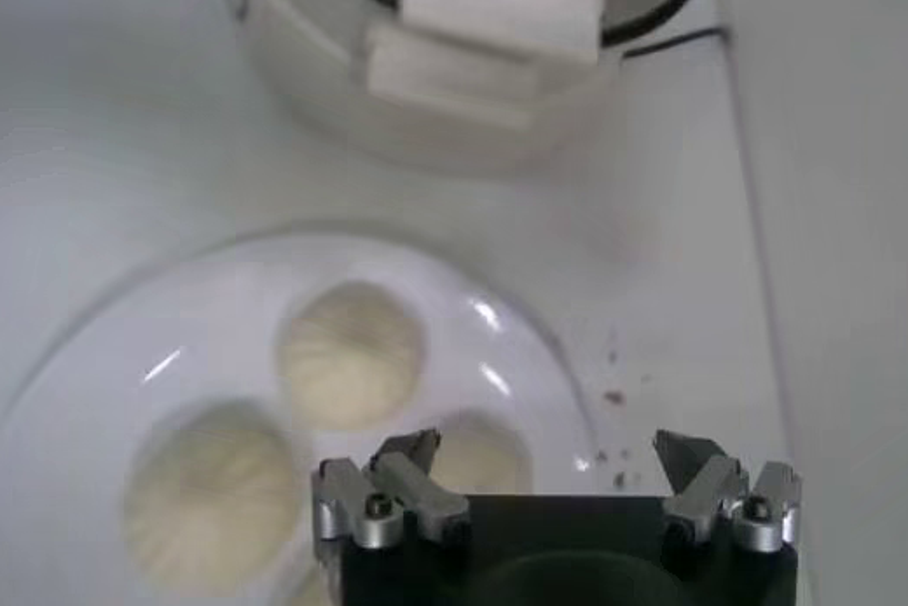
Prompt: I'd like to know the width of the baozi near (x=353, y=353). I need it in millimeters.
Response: 86 mm.

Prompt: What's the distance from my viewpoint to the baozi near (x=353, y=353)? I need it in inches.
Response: 12.0 in.

